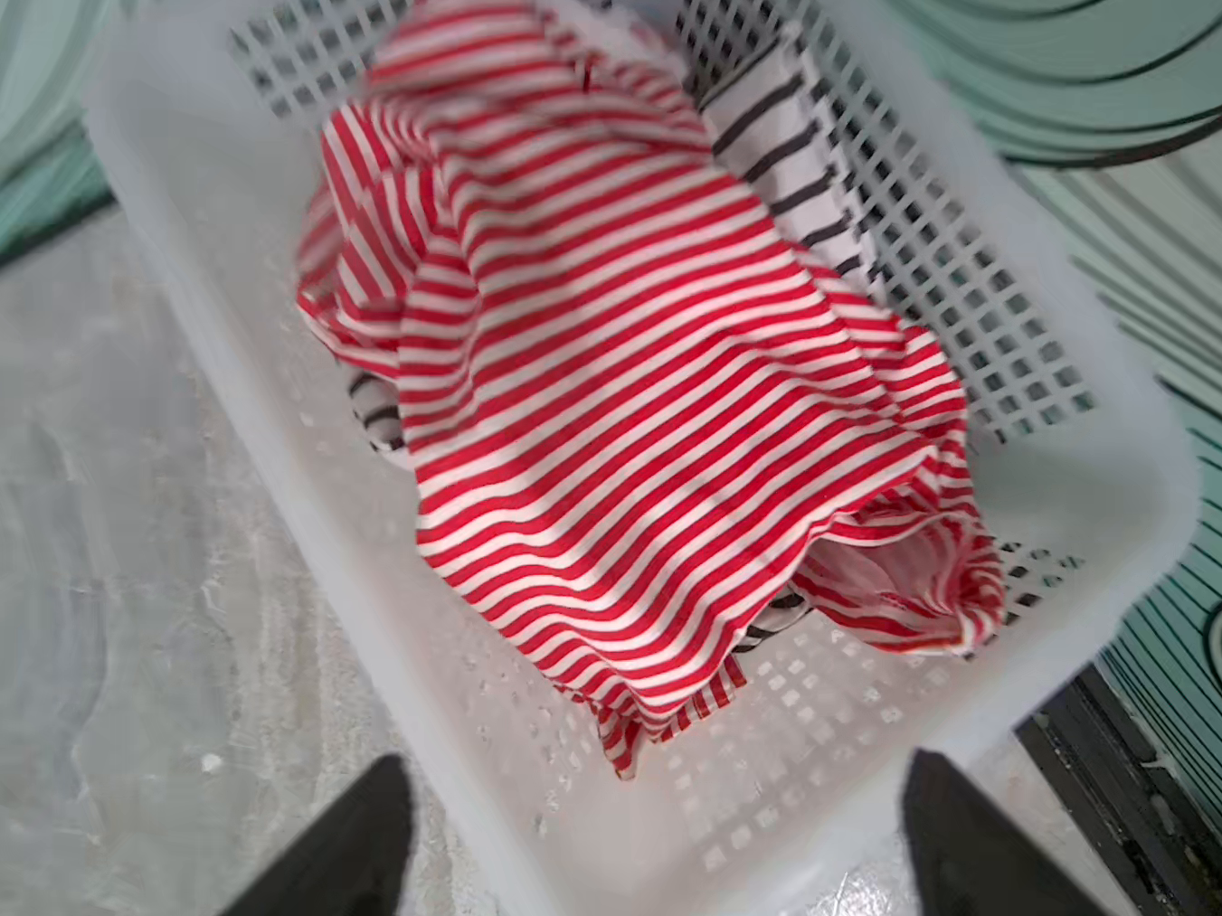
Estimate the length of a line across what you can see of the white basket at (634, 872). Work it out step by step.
Actual size ~ 26.8 cm
Edges: (308, 559), (979, 138)
Size in the image = sqrt((979 - 308)**2 + (559 - 138)**2) = 792 px
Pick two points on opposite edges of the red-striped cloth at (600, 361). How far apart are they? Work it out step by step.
Actual size ~ 25.5 cm
Edges: (361, 98), (839, 623)
Size in the image = sqrt((839 - 361)**2 + (623 - 98)**2) = 710 px
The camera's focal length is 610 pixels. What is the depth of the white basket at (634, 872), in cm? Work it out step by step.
Distance from the camera = focal length * actual size / size in the image = 610 * 26.8 / 792 = 20.6 cm
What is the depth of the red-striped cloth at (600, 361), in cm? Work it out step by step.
Distance from the camera = focal length * actual size / size in the image = 610 * 25.5 / 710 = 21.9 cm
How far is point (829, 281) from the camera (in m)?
0.25
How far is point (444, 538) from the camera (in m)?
0.21
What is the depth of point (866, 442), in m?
0.23
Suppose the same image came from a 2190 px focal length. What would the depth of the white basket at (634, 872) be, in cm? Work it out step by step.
Distance from the camera = focal length * actual size / size in the image = 2190 * 26.8 / 792 = 74.1 cm
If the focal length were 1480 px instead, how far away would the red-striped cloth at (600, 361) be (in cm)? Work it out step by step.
Distance from the camera = focal length * actual size / size in the image = 1480 * 25.5 / 710 = 53.2 cm
